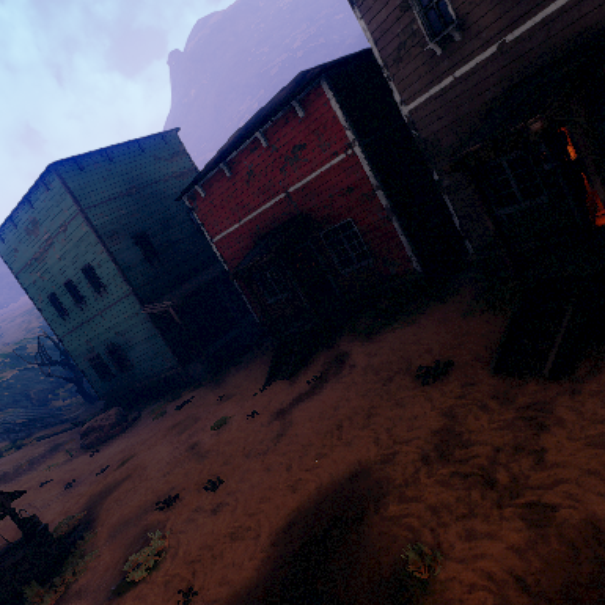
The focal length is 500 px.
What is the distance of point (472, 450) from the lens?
771 centimetres

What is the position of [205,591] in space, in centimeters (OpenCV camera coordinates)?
(-158, 465, 753)

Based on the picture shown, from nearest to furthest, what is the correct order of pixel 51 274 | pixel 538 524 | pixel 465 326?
pixel 538 524 < pixel 465 326 < pixel 51 274

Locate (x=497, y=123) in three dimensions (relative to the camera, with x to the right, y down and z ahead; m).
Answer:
(3.24, -2.99, 9.29)

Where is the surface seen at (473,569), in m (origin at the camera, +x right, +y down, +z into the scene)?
(1.91, 3.03, 5.61)

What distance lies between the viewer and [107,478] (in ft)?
52.7

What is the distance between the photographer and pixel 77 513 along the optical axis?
14339mm

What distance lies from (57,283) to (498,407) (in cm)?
2235

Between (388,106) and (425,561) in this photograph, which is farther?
(388,106)

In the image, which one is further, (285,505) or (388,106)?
(388,106)

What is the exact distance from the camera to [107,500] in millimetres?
13867

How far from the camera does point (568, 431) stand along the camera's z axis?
7082 millimetres

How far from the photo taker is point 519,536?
575 cm

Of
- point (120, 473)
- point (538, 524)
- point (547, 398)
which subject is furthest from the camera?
point (120, 473)

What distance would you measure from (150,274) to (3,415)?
78.5 feet

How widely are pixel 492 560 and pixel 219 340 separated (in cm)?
1916

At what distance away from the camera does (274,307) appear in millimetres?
20008

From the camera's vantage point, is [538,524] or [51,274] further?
[51,274]

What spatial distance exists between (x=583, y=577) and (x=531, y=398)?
3.60 metres

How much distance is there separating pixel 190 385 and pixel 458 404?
15425 mm

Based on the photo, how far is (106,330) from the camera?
2410 cm

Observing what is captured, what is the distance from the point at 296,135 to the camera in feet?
51.5

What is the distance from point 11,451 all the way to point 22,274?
400 inches
